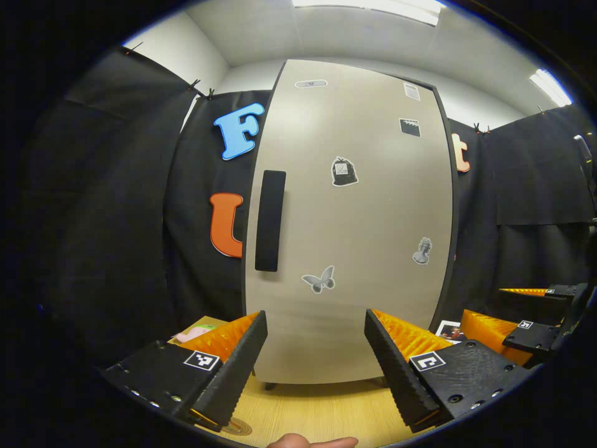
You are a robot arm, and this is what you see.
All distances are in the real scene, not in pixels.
distance from pixel (212, 130) to pixel (280, 300) is roughly 1.015 m
Comparing pixel (212, 130) and pixel (316, 306), the more distant object is pixel (212, 130).
Of pixel (280, 300) and pixel (189, 244), the camera is closer to pixel (280, 300).
